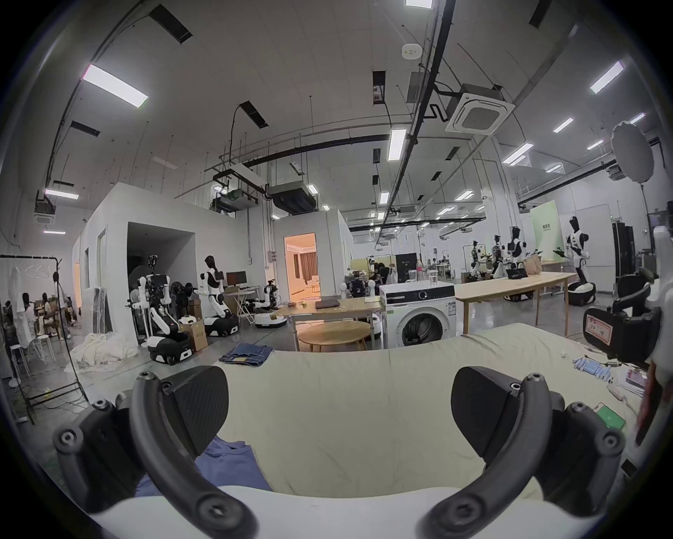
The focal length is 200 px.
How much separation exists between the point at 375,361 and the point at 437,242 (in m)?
8.13

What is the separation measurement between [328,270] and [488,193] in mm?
6254

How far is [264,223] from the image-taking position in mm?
6305

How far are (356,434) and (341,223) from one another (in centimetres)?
701.6

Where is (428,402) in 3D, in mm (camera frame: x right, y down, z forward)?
(316, 456, 544)

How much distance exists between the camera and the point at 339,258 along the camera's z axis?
665.7cm

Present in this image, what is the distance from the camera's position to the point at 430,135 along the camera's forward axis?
538.3cm

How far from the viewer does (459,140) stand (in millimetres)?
5395

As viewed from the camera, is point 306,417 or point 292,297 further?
point 292,297

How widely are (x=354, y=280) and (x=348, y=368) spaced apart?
2.13 m

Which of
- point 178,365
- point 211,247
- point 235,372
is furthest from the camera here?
point 211,247

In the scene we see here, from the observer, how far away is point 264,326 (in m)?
3.89

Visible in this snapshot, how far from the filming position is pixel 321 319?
1680mm

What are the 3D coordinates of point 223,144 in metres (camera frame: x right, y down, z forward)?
(-3.557, -3.957, 4.798)

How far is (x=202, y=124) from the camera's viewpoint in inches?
144.45

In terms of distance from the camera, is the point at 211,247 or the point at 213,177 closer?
the point at 213,177

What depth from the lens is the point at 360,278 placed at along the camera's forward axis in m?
3.08

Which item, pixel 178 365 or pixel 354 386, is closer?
pixel 354 386

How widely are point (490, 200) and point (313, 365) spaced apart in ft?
24.27

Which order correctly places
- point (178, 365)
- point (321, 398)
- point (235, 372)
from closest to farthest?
point (321, 398) < point (235, 372) < point (178, 365)

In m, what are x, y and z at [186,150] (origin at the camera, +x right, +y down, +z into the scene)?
(-4.827, -3.853, 4.428)

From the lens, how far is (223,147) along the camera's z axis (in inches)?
194.11

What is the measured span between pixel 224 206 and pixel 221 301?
3480mm
